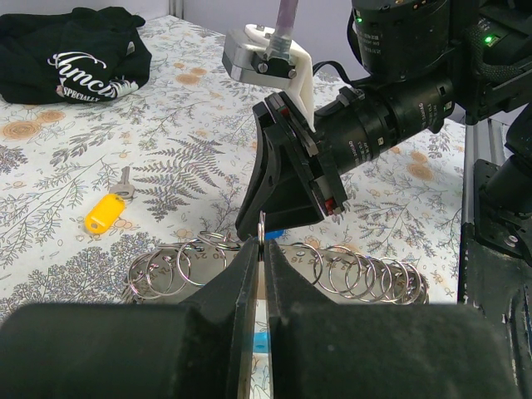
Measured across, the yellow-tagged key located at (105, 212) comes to 0.02 metres.
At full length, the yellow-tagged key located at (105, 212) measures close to 0.04 metres.
